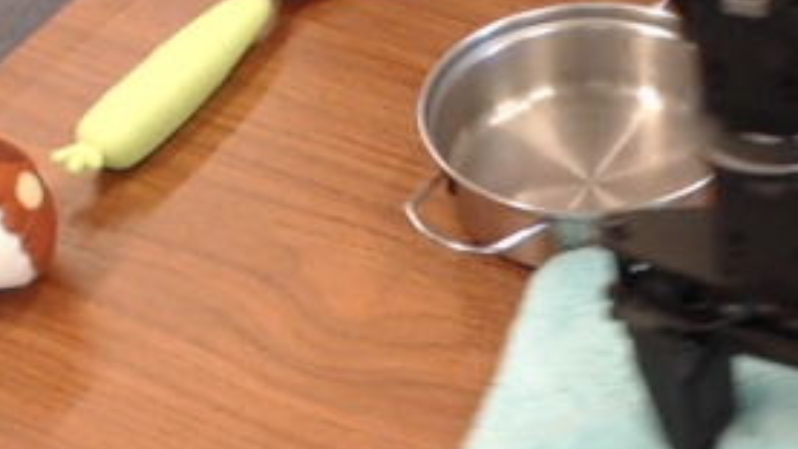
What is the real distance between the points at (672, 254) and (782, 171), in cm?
5.9
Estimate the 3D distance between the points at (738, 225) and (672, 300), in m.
0.042
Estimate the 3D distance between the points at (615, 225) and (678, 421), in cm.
5.3
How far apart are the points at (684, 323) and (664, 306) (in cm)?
0.6
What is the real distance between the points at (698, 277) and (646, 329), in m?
0.022
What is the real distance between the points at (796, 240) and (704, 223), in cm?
4.4
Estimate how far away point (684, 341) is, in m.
0.415
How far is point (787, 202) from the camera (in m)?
0.365
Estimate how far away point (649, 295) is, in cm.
41.7
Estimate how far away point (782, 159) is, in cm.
35.3
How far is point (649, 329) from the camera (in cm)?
41.2
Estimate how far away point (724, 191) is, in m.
0.371
